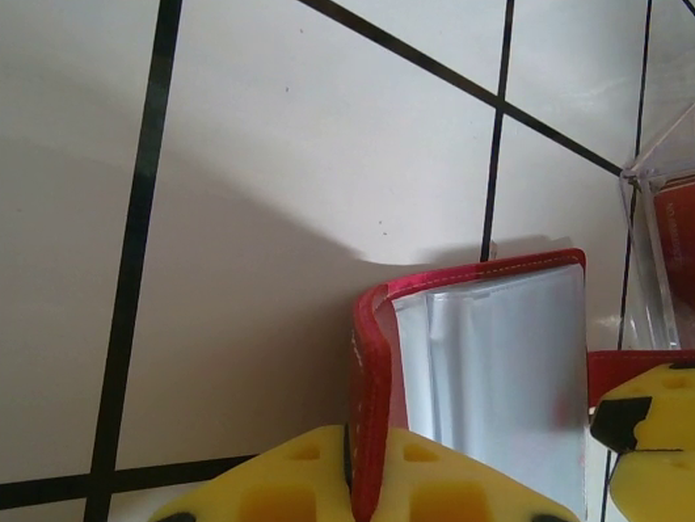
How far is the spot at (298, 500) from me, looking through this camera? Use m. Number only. 0.070
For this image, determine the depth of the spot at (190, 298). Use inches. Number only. 3.8
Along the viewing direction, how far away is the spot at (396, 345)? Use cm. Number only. 12.1
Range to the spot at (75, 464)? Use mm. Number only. 86
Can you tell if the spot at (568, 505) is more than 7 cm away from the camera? yep
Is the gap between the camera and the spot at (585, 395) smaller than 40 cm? yep
